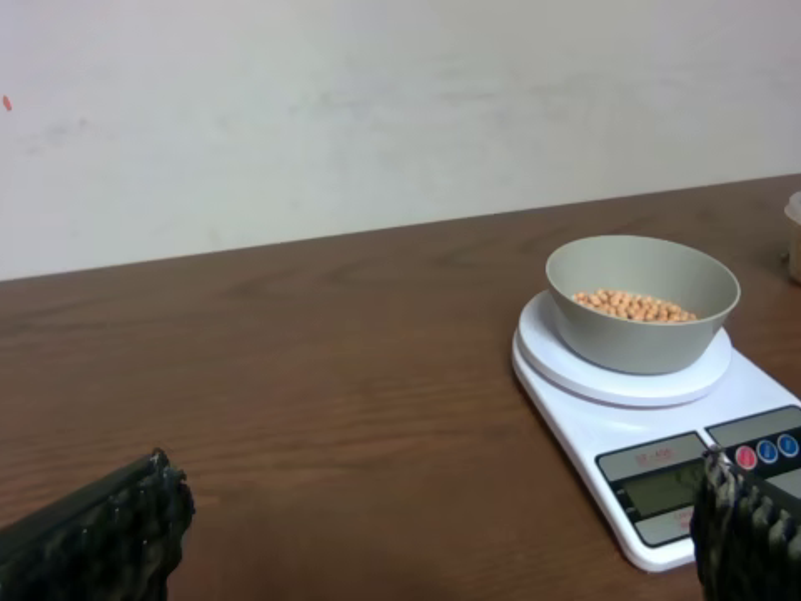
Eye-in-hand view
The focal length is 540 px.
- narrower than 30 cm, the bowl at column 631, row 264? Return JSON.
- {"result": true}
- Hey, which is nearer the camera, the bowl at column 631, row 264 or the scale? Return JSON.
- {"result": "scale"}
